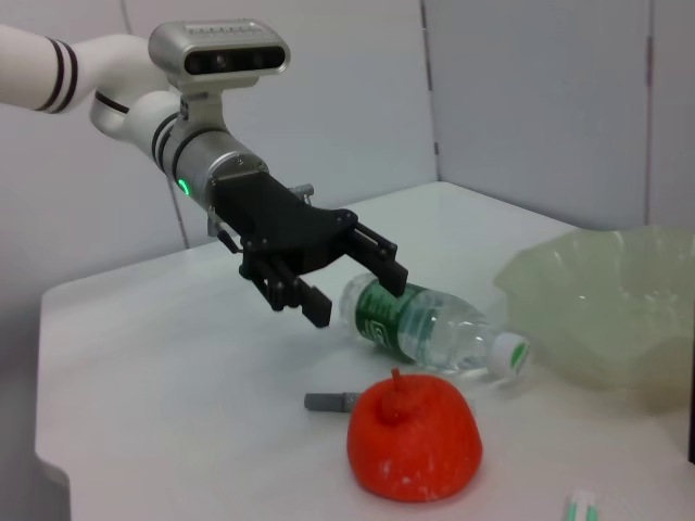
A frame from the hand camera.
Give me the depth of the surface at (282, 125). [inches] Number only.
36.8
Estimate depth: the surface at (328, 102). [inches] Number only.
37.3
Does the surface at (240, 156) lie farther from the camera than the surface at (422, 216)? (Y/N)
N
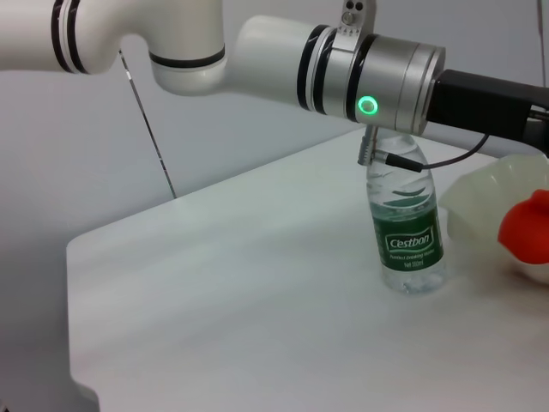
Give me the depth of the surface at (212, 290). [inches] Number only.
23.6
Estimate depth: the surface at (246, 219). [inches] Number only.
29.9
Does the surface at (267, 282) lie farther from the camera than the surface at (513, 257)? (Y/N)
Y
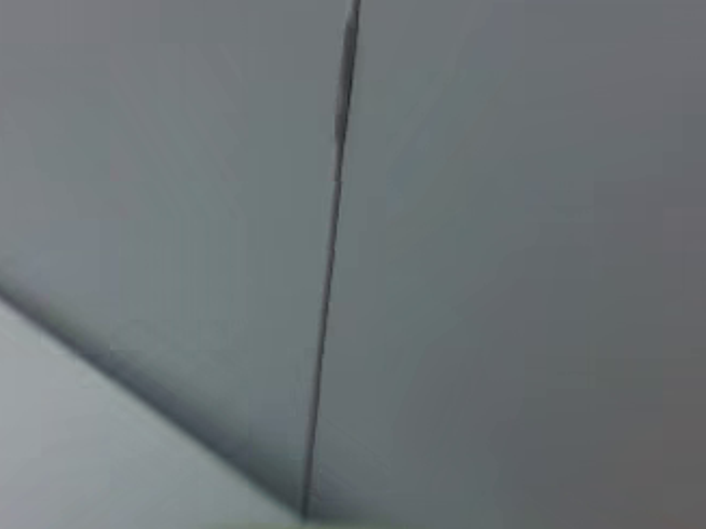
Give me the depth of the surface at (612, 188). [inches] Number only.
16.4
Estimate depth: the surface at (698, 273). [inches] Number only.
15.8
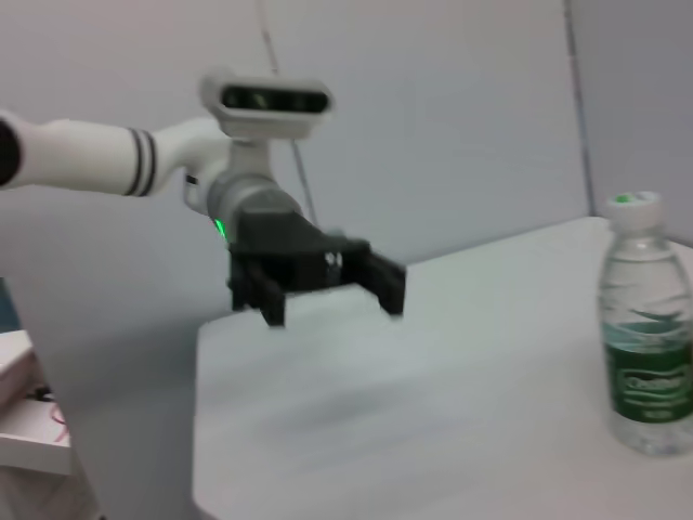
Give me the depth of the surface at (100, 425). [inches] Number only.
36.0
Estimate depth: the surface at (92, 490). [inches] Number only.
36.7
